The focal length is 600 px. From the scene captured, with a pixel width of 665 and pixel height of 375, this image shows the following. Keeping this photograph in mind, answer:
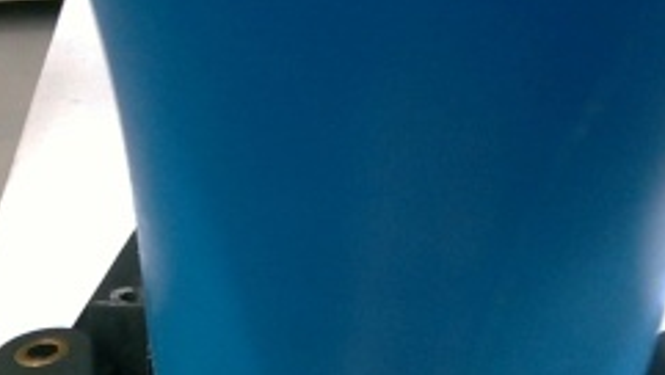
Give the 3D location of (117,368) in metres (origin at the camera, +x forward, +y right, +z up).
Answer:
(0.076, -0.028, -0.024)

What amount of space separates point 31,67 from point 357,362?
1797 millimetres

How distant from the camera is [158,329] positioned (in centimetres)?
6.4

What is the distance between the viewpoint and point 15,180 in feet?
0.85

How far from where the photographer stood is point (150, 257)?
59 millimetres

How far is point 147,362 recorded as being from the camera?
0.08 m

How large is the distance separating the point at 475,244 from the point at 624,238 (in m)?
0.01

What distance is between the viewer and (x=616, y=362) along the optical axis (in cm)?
6.0

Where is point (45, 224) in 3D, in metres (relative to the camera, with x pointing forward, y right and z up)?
(0.239, -0.119, -0.015)

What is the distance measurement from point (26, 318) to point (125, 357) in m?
0.15

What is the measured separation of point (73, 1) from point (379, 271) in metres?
0.43

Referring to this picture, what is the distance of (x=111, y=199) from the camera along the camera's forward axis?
0.25 m

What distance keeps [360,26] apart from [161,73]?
16mm

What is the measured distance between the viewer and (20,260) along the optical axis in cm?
22.4

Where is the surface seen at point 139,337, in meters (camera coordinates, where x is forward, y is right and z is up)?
(0.080, -0.027, -0.021)

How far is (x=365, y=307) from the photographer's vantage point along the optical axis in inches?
1.98

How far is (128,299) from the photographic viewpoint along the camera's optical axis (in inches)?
3.40

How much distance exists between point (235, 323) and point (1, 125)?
1.57 metres
